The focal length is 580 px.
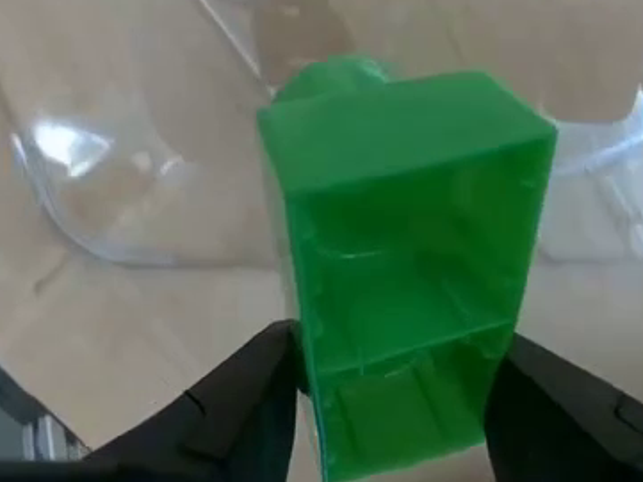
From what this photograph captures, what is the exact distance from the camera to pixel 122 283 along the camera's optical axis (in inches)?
7.93

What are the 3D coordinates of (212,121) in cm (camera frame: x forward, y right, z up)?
(16.6, -3.1, 3.4)

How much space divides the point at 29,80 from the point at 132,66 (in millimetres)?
34

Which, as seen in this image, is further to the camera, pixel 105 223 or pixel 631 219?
pixel 105 223

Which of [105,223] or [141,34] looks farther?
[105,223]

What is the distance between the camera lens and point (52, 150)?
18.0 cm

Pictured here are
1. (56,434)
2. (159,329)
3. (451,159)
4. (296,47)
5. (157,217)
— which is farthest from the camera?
(56,434)

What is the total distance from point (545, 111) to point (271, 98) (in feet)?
0.240

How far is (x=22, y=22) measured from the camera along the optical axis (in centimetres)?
16.1

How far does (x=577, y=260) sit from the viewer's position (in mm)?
168

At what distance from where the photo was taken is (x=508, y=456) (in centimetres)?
8.7

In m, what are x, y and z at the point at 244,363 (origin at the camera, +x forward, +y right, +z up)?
(0.084, -0.011, -0.018)

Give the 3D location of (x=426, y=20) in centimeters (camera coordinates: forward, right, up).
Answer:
(14.2, 2.6, 5.5)

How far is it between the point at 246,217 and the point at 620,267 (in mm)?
113

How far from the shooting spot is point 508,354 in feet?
0.287

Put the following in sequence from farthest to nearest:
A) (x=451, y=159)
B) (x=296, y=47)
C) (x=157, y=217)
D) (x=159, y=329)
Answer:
(x=159, y=329) > (x=157, y=217) > (x=296, y=47) > (x=451, y=159)

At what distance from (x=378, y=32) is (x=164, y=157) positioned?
73 millimetres

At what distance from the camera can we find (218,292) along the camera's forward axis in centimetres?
19.6

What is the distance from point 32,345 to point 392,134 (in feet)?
0.668

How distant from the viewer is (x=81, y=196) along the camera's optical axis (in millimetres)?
187

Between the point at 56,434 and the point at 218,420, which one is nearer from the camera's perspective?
the point at 218,420

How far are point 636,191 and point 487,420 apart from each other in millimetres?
95

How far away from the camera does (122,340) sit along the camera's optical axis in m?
0.215
